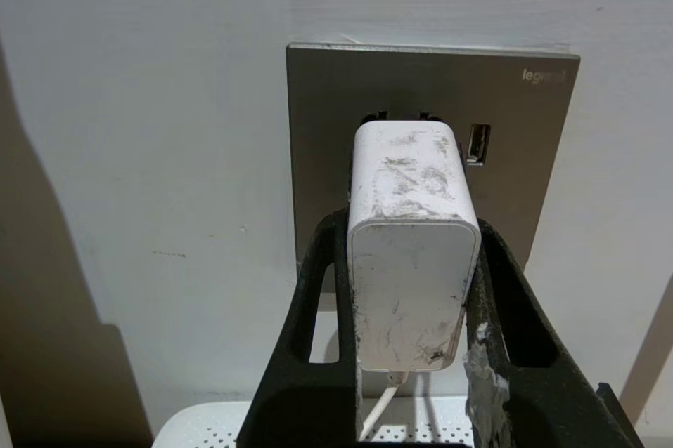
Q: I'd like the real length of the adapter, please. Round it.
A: about 7 centimeters
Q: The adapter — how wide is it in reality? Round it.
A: about 3 centimeters
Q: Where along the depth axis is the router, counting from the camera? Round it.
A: about 19 centimeters
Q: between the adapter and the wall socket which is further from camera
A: the wall socket
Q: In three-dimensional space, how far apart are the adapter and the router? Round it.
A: about 14 centimeters
